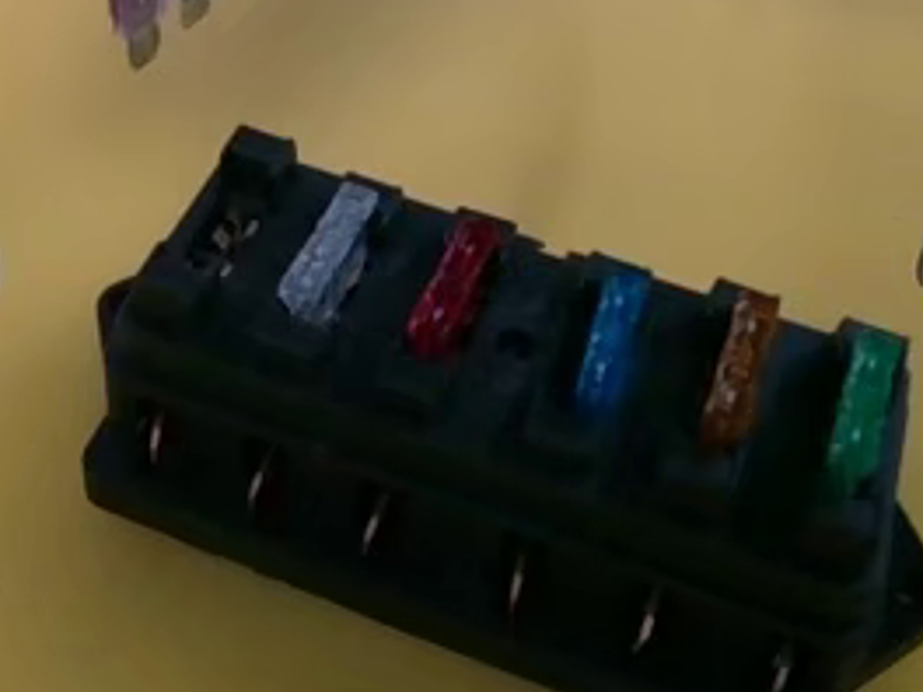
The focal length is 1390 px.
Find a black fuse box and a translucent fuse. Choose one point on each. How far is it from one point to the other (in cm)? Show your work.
Black fuse box: pixel (445, 480), depth ≈ 15.7 cm
Translucent fuse: pixel (319, 277), depth ≈ 16.3 cm
Difference in the image plane ≈ 2.7 cm
Depth difference = 16.3 - 15.7 = 0.6 cm
Distance = √(difference in the image plane² + depth difference²) = √(2.7² + 0.6²) = 2.8 cm
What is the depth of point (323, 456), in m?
0.162
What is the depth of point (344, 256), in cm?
16.5
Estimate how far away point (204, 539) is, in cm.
17.3
